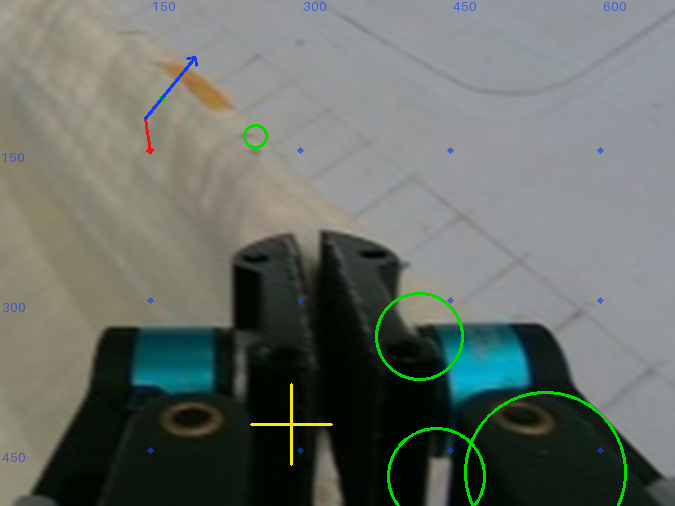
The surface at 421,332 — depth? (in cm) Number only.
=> 8.6
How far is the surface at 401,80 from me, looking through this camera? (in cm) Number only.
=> 23.8
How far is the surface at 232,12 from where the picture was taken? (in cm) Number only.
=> 27.2
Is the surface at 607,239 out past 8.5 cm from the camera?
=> Yes.
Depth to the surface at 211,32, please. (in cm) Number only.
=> 26.6
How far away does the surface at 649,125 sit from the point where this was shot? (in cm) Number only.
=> 21.4
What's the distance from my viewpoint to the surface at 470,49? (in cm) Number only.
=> 24.2
